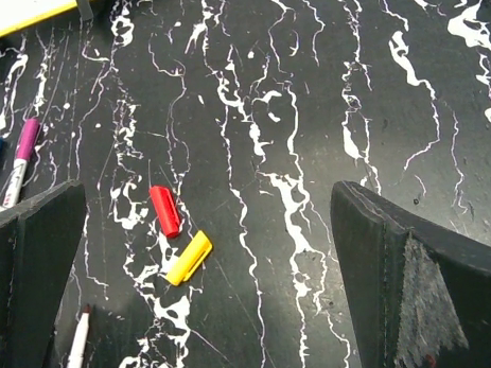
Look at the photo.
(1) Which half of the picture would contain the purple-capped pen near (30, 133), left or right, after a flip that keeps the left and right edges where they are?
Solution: Left
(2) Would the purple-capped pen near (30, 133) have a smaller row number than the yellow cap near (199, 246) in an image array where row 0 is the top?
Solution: Yes
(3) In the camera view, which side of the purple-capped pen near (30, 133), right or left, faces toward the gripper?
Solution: Right
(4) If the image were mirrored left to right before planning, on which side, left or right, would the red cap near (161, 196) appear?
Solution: Right
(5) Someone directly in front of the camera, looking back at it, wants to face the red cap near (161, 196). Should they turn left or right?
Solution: Right
